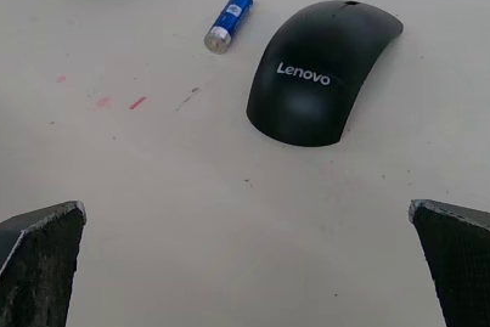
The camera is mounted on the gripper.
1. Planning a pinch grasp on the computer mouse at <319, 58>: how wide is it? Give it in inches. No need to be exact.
About 2 inches
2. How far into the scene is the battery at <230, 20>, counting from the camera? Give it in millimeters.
About 270 millimeters
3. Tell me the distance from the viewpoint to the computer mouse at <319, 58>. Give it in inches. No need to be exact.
About 9 inches
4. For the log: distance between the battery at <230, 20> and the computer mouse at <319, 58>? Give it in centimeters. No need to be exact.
About 7 centimeters
